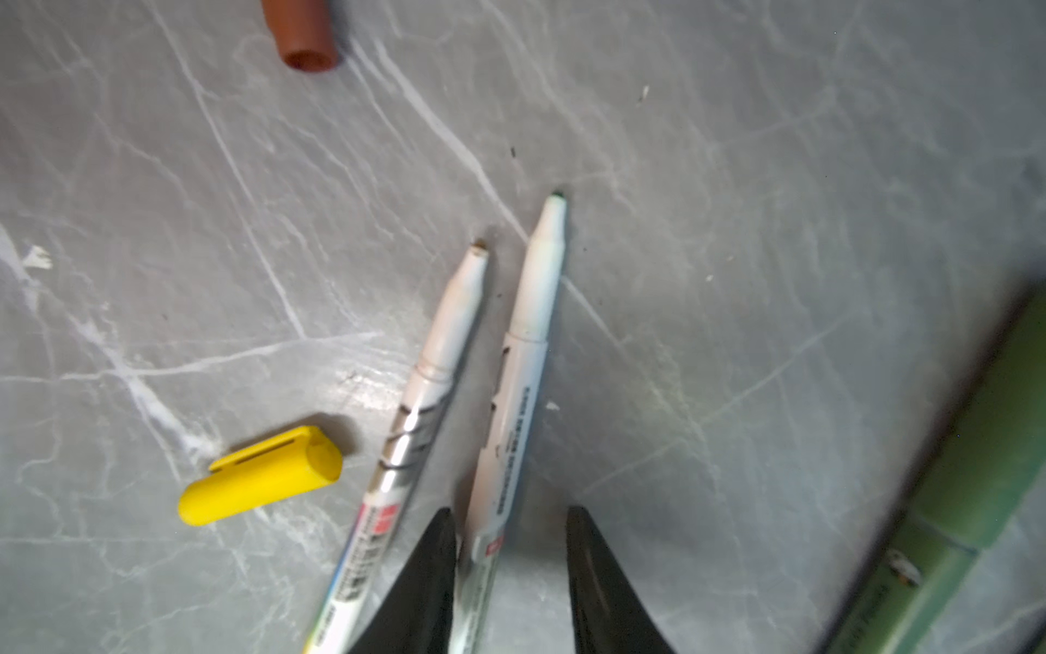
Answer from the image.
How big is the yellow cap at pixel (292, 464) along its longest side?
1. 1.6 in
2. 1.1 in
1. 1.6 in
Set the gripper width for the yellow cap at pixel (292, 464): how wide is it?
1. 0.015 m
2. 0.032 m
1. 0.015 m
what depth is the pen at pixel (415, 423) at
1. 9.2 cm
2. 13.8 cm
1. 9.2 cm
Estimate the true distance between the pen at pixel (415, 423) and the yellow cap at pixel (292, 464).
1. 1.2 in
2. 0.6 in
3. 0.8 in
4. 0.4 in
1. 1.2 in
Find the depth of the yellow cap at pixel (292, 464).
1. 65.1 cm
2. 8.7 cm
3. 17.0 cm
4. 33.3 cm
2. 8.7 cm
